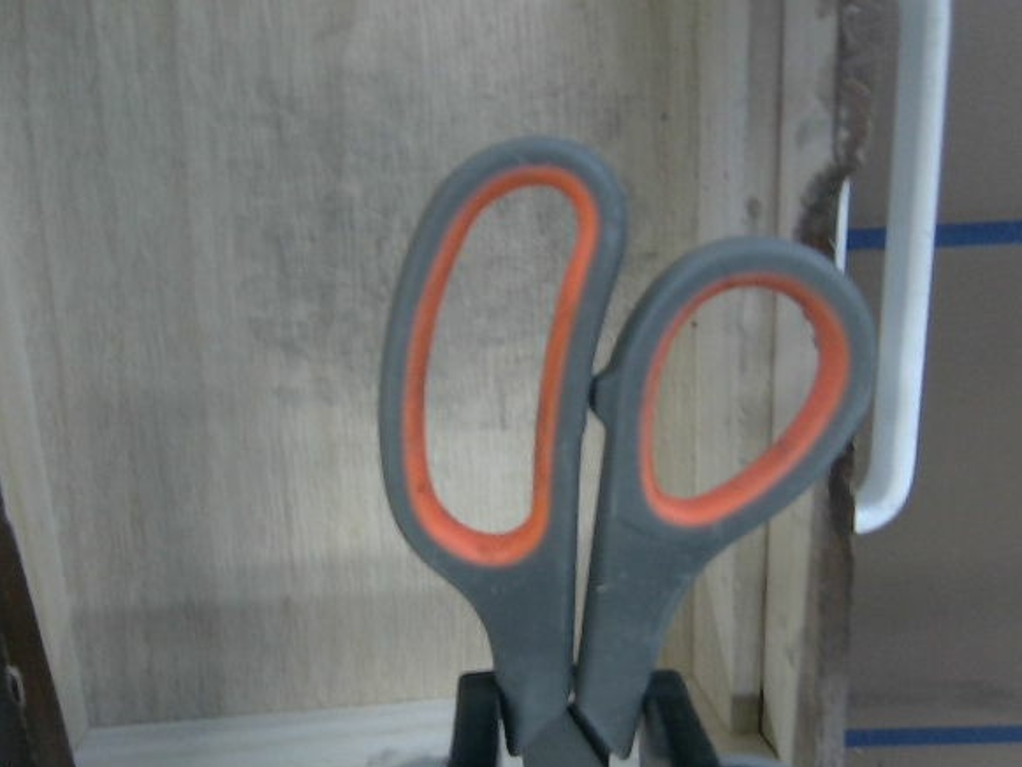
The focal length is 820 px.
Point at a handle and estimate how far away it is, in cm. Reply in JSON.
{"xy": [523, 567], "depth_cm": 13.4}
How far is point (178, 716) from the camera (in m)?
0.28
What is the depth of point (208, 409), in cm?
25.3
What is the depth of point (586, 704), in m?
0.14
